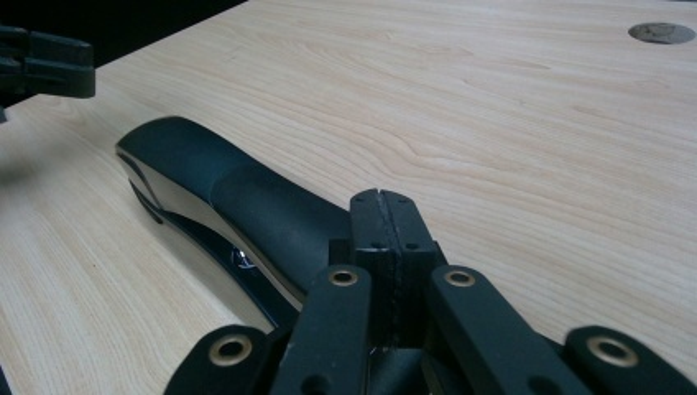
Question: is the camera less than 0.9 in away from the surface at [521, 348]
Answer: No

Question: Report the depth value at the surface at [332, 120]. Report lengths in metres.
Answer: The distance between the lens and the surface at [332, 120] is 0.300 m.

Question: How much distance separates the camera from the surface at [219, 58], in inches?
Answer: The range from the camera to the surface at [219, 58] is 17.0 in.

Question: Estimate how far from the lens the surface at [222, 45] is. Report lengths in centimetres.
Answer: The camera is separated from the surface at [222, 45] by 46.1 cm.

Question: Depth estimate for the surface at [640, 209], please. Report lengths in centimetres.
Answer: In this image, the depth of the surface at [640, 209] is roughly 19.6 cm.

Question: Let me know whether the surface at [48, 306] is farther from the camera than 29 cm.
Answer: No

